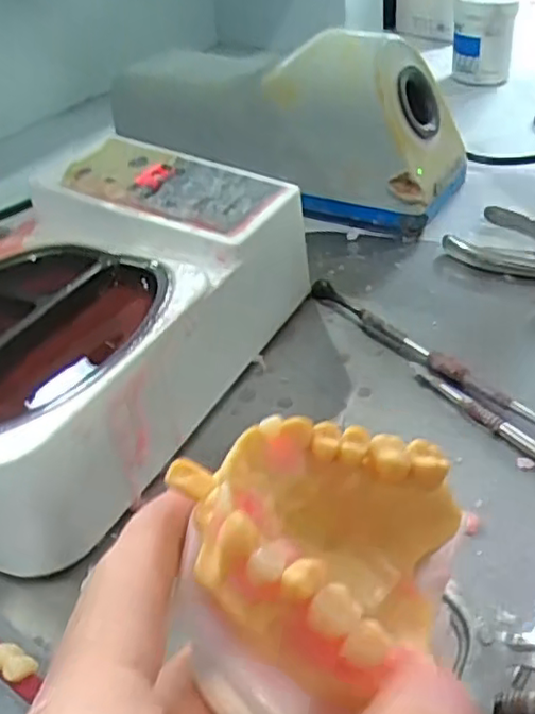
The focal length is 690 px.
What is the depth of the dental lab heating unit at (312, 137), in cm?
42.7
